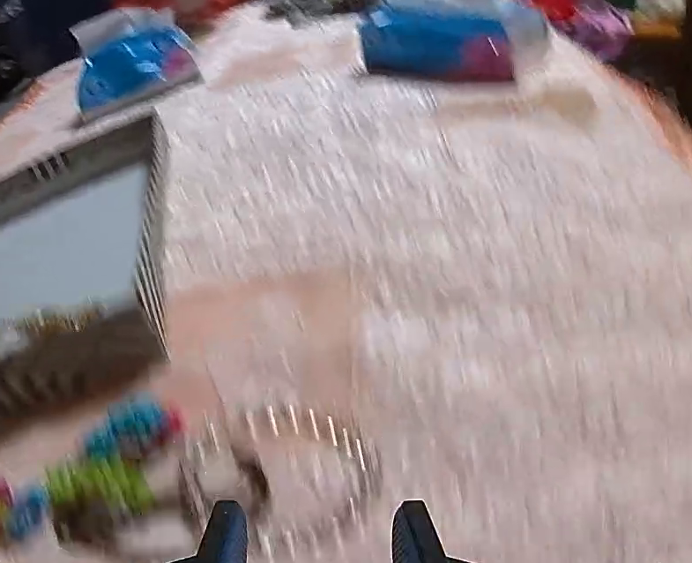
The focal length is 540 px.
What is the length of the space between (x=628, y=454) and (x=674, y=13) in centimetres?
204.6

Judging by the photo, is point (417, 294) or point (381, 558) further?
point (417, 294)

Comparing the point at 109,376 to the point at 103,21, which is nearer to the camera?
the point at 109,376

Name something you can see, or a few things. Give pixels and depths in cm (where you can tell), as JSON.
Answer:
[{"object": "round table", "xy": [526, 301], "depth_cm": 21.6}, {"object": "thin pale ring-shaped bracelet", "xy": [306, 460]}, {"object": "bead string", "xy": [77, 486]}]

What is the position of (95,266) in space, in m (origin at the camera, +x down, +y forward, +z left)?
(-0.013, 0.294, 0.144)

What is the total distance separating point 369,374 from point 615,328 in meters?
0.100

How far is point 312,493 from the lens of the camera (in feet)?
0.548

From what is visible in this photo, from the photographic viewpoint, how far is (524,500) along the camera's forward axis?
153 mm

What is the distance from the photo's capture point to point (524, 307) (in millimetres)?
213

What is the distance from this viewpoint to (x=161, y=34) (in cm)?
51.6

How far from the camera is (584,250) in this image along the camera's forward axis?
23.3 cm

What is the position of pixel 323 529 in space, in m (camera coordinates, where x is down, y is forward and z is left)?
(0.077, 0.157, 0.007)

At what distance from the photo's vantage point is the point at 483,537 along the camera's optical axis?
0.146 metres

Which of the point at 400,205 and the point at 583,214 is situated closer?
the point at 583,214

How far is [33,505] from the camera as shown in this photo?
0.176 m

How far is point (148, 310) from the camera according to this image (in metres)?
0.222

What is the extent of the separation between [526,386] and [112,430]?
0.487ft

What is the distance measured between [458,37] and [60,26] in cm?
77.4
